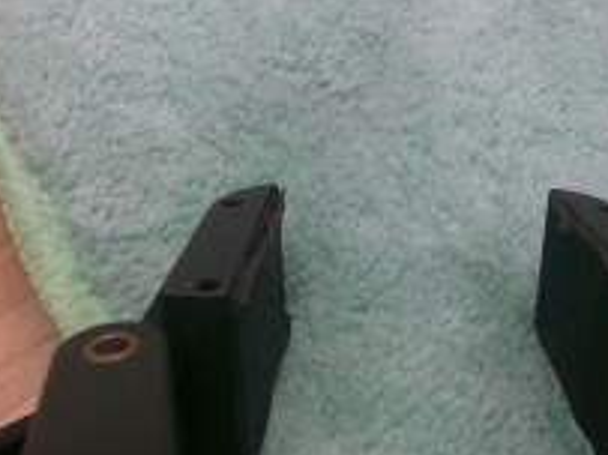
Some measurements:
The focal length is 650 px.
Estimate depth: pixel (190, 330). approx. 76 mm
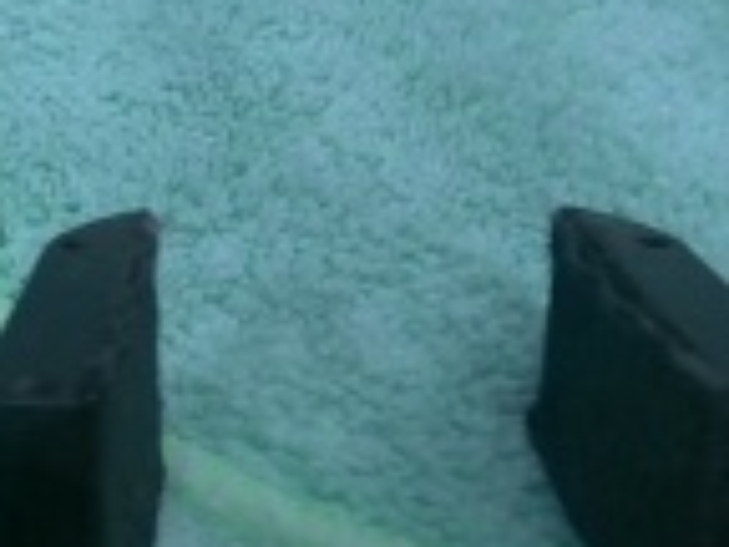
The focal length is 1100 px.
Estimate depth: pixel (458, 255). approx. 104 mm
